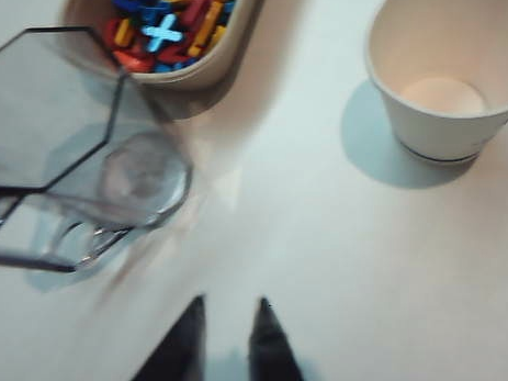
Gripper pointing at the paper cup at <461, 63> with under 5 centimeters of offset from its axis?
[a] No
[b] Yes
[a] No

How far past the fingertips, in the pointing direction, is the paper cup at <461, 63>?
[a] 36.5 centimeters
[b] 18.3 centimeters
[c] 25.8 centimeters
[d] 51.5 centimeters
[b] 18.3 centimeters

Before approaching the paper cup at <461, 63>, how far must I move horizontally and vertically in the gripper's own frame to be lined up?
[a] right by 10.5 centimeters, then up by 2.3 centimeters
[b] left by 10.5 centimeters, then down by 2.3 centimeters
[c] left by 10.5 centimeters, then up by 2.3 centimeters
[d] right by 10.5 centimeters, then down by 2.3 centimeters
[d] right by 10.5 centimeters, then down by 2.3 centimeters

